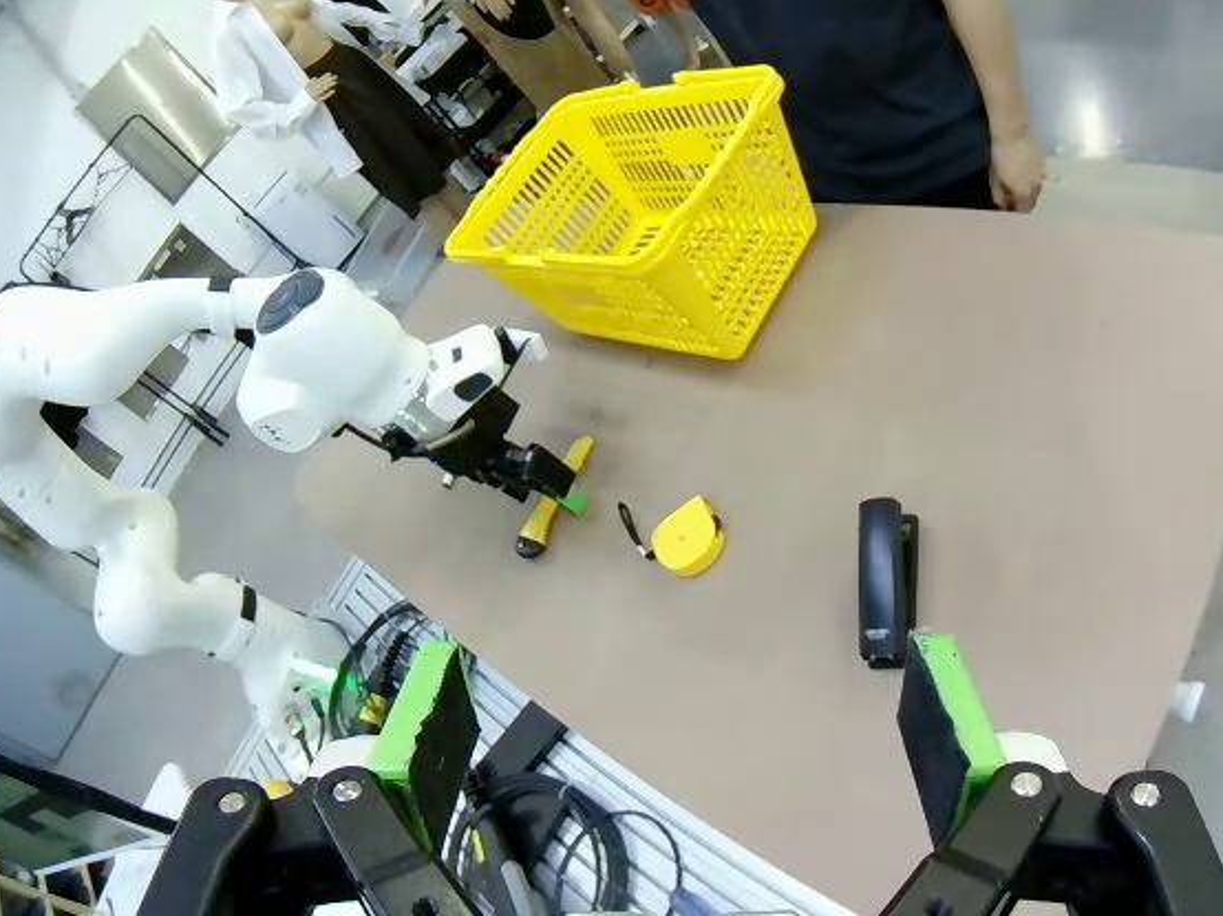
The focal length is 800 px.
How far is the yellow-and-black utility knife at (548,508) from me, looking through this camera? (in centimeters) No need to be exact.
around 79 centimeters

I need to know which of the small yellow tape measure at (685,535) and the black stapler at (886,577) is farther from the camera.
the small yellow tape measure

